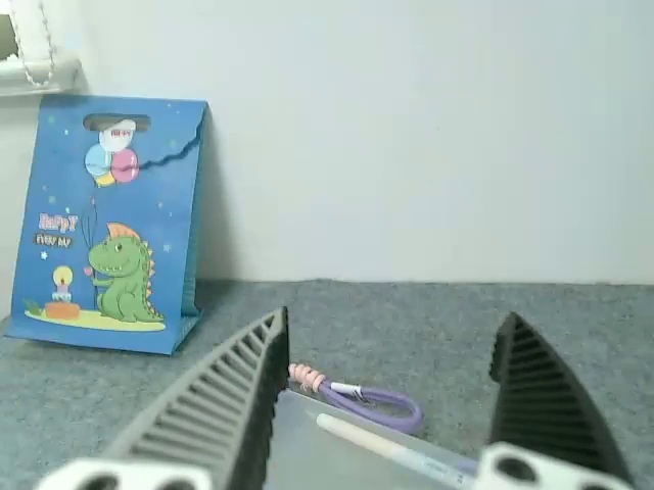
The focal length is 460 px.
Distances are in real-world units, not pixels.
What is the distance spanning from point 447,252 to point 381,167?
129mm

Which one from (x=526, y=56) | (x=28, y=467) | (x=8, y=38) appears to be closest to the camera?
(x=28, y=467)

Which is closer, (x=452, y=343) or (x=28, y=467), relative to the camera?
(x=28, y=467)

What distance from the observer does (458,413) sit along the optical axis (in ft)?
1.243

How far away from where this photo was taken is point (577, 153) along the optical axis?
475mm

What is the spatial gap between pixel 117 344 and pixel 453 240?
1.239 feet

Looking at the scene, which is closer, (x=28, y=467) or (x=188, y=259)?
(x=28, y=467)

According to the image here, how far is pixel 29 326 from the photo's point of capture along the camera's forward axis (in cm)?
47.6

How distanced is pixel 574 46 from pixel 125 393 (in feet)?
1.731

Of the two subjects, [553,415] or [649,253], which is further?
[649,253]

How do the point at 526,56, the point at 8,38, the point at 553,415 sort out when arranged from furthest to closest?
1. the point at 8,38
2. the point at 526,56
3. the point at 553,415

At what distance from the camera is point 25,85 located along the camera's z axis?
46.6 cm

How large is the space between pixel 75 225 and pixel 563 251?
0.532 m

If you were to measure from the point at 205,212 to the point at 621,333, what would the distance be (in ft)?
1.508

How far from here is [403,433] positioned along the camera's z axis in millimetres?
361

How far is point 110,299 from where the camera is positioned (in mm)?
473

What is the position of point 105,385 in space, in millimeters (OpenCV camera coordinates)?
(-207, 133, 439)

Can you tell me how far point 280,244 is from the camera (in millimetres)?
560

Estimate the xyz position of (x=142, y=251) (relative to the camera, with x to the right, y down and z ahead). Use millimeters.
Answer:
(-187, 7, 475)

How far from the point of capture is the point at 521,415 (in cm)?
8.6

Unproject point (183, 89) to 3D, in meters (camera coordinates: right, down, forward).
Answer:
(-0.149, -0.164, 0.487)

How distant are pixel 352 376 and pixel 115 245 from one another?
0.898 feet

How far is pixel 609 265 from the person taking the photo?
0.525m
